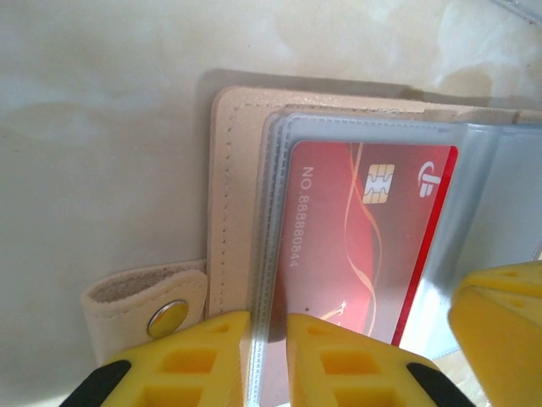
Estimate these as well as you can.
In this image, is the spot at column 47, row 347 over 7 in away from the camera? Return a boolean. False
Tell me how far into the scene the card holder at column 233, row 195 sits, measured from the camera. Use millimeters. About 83 mm
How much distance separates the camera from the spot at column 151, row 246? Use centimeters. About 7.9 cm
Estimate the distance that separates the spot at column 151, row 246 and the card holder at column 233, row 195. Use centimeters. About 2.3 cm
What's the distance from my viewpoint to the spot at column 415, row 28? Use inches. About 3.5 in
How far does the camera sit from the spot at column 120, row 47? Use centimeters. About 6.2 cm
